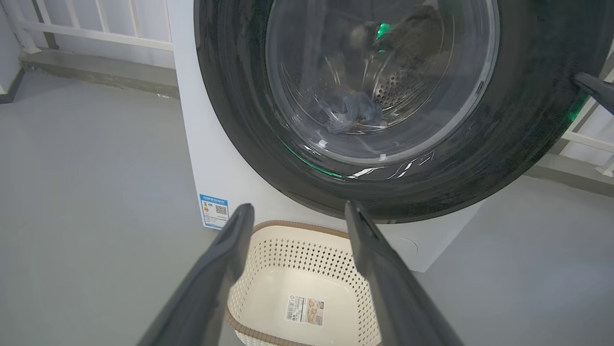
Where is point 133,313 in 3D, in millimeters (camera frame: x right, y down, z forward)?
(-327, 277, 425)

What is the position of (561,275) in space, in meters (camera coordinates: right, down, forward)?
(0.764, 0.321, 0.644)

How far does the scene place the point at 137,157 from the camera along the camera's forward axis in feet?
2.500

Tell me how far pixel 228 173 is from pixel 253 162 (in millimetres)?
96

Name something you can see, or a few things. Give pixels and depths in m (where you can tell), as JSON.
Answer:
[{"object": "washing machine", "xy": [210, 144], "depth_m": 0.442}, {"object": "door", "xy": [239, 96], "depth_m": 0.359}, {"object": "white railing", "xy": [96, 34]}, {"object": "basket", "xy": [307, 289], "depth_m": 0.519}]

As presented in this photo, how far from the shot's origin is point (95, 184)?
2.083 ft

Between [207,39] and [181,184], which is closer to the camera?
[207,39]

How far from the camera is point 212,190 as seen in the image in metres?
0.510

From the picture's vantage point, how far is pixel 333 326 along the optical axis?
1.517 ft

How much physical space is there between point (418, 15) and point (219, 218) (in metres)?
0.553

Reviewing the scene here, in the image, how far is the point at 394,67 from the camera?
1.162 ft

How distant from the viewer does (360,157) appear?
16.25 inches

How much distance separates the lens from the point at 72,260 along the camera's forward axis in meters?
0.473

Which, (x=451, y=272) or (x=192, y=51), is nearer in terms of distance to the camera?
(x=192, y=51)

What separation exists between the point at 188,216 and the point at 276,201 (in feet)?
0.943

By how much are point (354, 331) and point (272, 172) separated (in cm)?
35.7

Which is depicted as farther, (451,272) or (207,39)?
(451,272)

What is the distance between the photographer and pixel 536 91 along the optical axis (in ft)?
0.910
